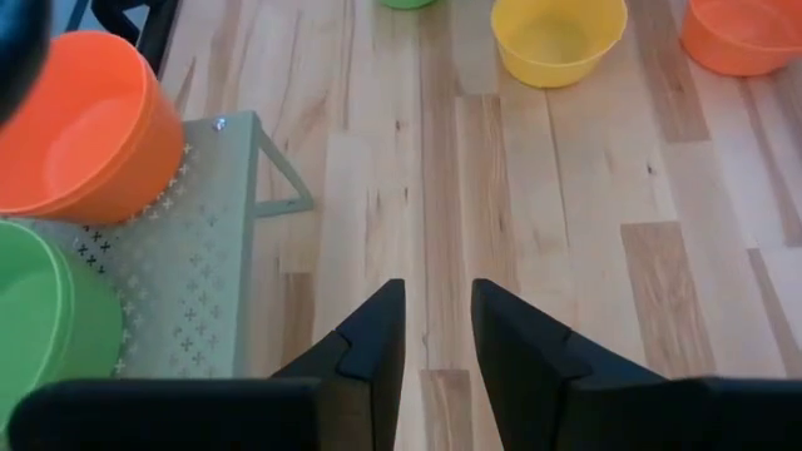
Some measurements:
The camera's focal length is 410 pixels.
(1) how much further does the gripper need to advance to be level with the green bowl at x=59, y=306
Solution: 5.7 centimetres
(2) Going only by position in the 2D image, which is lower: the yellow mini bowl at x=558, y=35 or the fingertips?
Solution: The fingertips
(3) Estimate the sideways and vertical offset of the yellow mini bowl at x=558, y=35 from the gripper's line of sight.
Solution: 14.8 centimetres right / 10.2 centimetres up
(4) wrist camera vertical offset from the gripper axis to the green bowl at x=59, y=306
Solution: 3.6 centimetres down
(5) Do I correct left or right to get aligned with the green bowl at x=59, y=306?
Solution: Left
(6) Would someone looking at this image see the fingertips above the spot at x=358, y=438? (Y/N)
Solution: Y
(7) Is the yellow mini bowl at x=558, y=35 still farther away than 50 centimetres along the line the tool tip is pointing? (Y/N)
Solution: N
